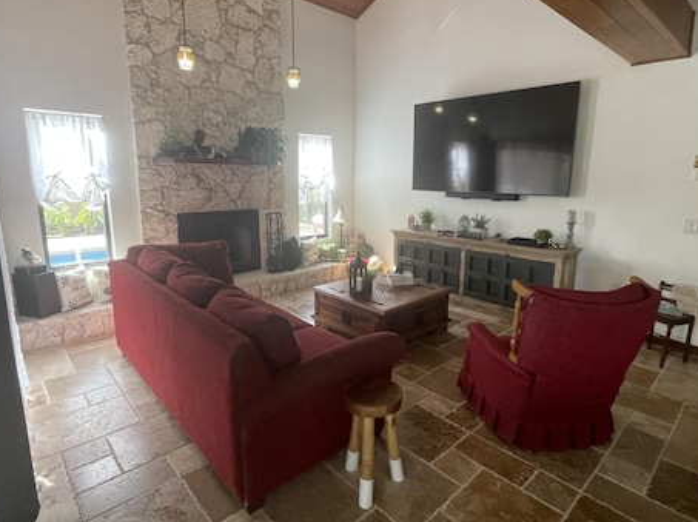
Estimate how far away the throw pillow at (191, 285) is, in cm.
227.0
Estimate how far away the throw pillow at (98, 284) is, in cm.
401.2
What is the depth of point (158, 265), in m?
2.740
